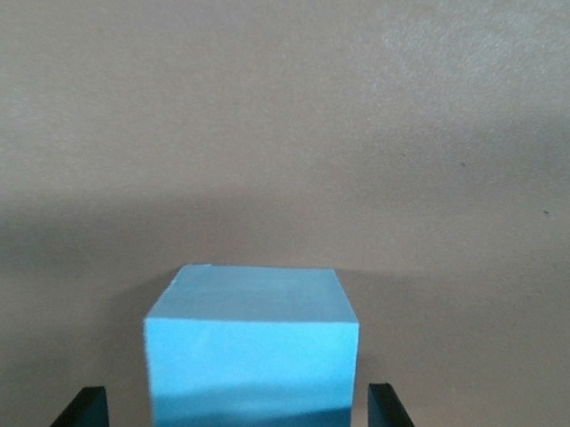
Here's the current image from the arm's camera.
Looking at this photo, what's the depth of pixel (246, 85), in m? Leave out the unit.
0.172

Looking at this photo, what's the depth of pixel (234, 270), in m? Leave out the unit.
0.177

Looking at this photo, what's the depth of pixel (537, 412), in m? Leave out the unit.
0.196

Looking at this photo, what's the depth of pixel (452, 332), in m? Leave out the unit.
0.189

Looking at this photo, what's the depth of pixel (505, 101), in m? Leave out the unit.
0.177

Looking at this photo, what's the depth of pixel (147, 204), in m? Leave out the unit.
0.177

